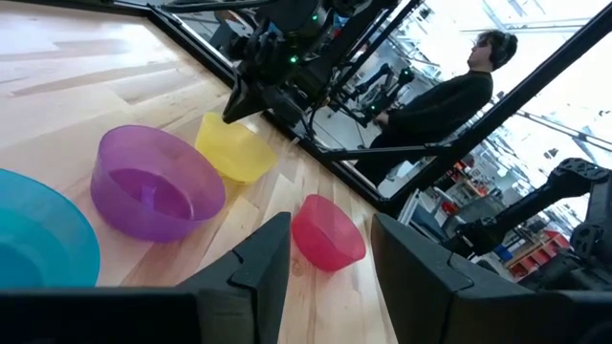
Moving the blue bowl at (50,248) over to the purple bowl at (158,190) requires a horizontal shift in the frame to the right.
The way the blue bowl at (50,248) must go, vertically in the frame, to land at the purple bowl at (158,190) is up.
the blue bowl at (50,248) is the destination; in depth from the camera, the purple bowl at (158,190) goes closer
